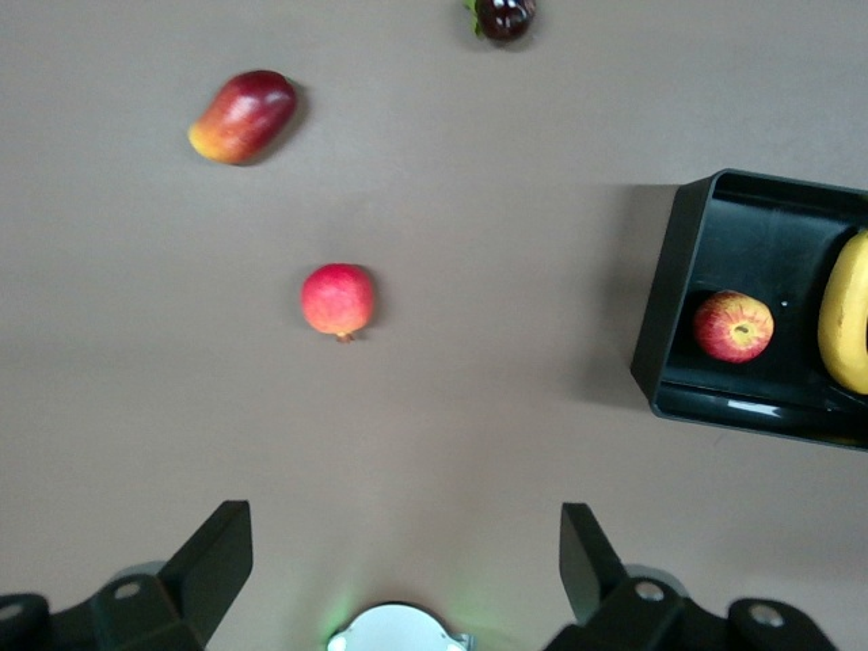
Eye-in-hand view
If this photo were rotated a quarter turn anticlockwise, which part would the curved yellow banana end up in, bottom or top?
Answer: Top
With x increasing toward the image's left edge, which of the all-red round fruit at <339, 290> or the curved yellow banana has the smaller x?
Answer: The curved yellow banana
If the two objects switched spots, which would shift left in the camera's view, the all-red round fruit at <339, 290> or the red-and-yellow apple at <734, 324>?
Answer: The red-and-yellow apple
